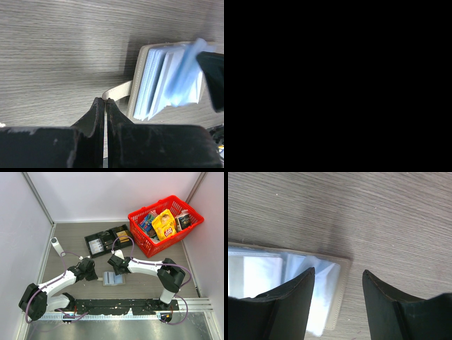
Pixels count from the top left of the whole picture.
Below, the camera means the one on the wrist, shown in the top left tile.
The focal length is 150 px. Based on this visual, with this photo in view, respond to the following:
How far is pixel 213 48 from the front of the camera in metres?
0.23

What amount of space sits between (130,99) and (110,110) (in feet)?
0.27

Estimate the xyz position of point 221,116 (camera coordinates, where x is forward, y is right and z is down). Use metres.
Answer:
(0.373, 0.267, 0.079)

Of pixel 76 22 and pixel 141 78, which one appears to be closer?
pixel 76 22

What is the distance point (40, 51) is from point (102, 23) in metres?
0.07

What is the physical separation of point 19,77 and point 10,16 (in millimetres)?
53

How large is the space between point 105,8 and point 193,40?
0.458 ft

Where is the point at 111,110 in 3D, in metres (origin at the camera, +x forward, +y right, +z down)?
(0.110, 0.000, 0.019)

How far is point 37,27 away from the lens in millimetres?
127

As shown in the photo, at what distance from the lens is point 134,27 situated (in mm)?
166

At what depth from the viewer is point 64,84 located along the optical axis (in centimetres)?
16.2

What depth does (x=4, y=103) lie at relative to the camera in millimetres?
143

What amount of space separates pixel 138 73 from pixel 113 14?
0.219 feet

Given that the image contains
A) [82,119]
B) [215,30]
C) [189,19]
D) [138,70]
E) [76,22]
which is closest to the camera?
[82,119]

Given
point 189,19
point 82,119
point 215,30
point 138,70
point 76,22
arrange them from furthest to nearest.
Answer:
point 215,30 → point 189,19 → point 138,70 → point 76,22 → point 82,119

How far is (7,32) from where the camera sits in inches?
4.70

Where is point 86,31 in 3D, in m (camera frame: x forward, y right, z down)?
(0.146, -0.025, -0.051)

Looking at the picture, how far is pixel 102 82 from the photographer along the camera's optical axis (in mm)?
181

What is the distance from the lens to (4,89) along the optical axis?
5.43 inches

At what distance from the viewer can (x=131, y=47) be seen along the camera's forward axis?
17.6 centimetres

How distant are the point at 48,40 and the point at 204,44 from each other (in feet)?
0.63

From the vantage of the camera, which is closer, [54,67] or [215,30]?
[54,67]

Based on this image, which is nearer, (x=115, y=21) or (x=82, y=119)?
(x=82, y=119)
